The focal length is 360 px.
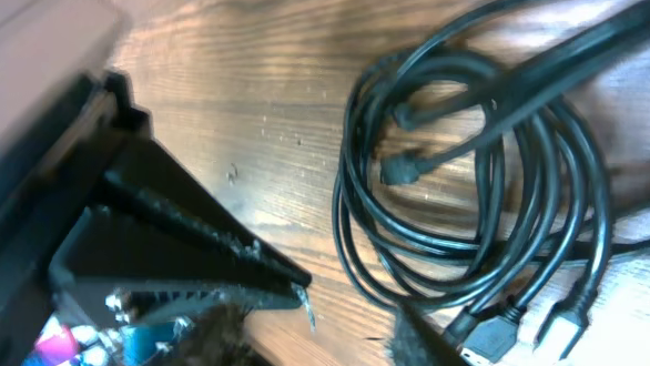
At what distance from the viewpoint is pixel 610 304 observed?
0.13 metres

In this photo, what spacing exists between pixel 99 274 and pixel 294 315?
24.8 centimetres

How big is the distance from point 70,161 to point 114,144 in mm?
13

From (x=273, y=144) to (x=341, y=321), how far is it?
140 mm

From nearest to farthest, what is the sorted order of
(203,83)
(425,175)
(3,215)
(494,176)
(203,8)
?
(3,215)
(494,176)
(425,175)
(203,8)
(203,83)

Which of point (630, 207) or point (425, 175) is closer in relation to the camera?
point (630, 207)

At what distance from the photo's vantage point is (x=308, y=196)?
9.67 inches

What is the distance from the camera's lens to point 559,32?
4.61 inches

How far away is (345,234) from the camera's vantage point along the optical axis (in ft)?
0.69

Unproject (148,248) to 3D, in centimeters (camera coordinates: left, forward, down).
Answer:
(5.2, 10.5, 1.9)

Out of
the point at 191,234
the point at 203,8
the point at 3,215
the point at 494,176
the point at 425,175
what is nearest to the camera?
the point at 3,215

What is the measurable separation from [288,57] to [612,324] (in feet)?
0.65

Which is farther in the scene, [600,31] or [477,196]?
[477,196]

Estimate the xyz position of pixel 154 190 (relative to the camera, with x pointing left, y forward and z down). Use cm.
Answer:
(5.3, 11.1, 0.2)

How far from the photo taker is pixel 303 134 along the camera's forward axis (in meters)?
0.23

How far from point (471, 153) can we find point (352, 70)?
2.88 inches

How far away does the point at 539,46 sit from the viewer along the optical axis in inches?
4.82

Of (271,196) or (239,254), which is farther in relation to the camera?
(271,196)

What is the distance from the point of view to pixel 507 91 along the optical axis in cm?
12.3

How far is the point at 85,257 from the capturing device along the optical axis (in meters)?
0.09

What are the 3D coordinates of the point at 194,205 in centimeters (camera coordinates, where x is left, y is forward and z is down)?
(4.3, 11.8, 0.7)

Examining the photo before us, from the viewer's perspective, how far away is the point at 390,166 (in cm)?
16.6

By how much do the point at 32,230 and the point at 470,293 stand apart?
150 millimetres
